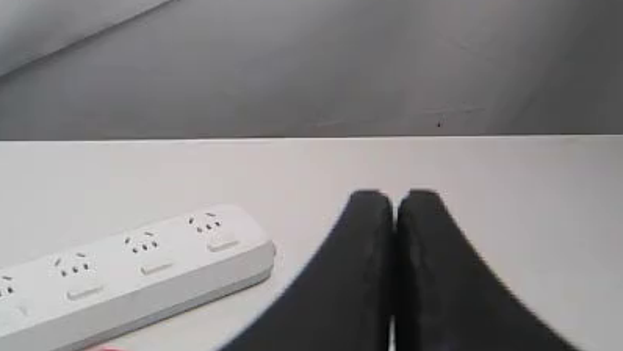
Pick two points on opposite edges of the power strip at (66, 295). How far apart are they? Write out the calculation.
Physical size ~ 6.0 cm
Edges: (51, 254), (84, 346)
Size in pixels = sqrt((84 - 51)**2 + (346 - 254)**2) = 98 px
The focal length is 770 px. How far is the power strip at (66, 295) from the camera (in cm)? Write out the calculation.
Distance = focal length * physical size / size in pixels = 770 * 6.0 / 98 = 47.1 cm
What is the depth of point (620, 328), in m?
0.457
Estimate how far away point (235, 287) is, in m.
0.498
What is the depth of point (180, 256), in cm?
49.0
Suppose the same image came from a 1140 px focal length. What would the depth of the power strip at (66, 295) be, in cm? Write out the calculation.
Distance = focal length * physical size / size in pixels = 1140 * 6.0 / 98 = 69.8 cm
